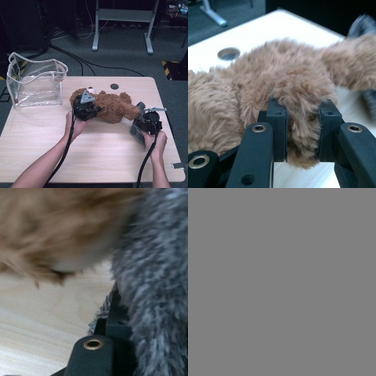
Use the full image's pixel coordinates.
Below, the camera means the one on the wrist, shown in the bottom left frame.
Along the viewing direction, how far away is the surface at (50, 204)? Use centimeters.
7.5 centimeters
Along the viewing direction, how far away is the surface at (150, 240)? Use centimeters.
7.1 centimeters
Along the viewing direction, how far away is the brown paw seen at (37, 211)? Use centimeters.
7.7 centimeters
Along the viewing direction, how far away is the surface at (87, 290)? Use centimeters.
18.5 centimeters
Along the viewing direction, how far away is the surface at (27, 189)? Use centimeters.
7.6 centimeters
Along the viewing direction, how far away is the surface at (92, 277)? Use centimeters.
18.9 centimeters
